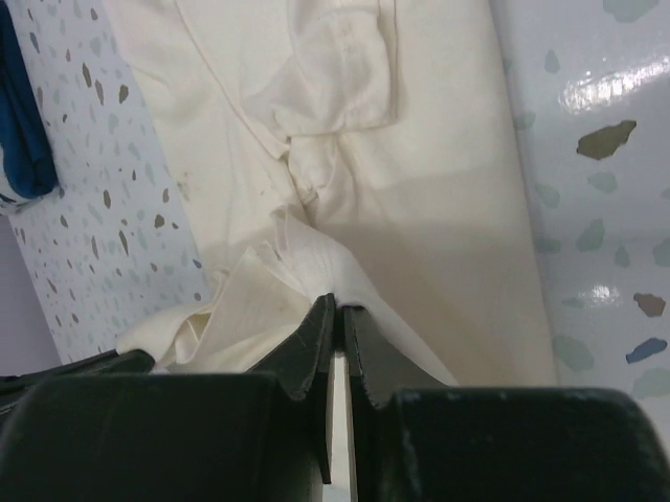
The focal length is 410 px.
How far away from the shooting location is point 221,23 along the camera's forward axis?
0.750 feet

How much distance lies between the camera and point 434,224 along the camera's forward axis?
197 millimetres

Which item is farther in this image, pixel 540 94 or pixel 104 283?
pixel 104 283

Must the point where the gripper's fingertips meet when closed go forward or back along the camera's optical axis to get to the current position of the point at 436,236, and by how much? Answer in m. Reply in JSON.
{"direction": "forward", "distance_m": 0.049}

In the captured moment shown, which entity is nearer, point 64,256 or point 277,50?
point 277,50

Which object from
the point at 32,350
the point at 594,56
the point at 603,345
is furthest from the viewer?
the point at 32,350

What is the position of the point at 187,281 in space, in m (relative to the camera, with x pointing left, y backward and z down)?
(0.134, -0.353, 0.021)

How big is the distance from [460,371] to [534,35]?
0.152m

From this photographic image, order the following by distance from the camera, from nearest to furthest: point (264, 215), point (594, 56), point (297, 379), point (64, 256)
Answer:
point (297, 379) → point (594, 56) → point (264, 215) → point (64, 256)

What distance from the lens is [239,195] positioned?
0.266m

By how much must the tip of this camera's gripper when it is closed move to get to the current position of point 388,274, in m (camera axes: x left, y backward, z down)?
(-0.025, -0.067, -0.009)

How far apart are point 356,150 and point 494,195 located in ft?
0.235

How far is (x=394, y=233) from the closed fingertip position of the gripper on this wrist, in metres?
0.073

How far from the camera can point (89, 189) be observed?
0.419 meters

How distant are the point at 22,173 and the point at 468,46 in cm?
47.2

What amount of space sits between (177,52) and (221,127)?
0.052 m

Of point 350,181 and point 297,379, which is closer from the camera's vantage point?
point 297,379

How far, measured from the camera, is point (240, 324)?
211 millimetres

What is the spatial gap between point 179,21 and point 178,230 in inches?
6.22

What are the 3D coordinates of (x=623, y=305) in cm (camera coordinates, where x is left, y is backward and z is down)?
(-11.2, -16.4, 1.9)

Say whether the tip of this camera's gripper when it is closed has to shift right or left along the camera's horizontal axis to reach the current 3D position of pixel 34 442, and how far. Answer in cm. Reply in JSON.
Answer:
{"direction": "left", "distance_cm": 2.2}

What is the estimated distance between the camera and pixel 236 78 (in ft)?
0.775

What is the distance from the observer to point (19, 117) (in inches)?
16.76

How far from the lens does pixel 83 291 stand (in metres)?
0.508

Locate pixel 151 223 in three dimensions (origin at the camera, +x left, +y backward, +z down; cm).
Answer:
(17.0, -36.3, -3.0)

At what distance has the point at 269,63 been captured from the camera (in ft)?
0.712

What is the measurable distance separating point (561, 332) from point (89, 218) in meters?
0.456
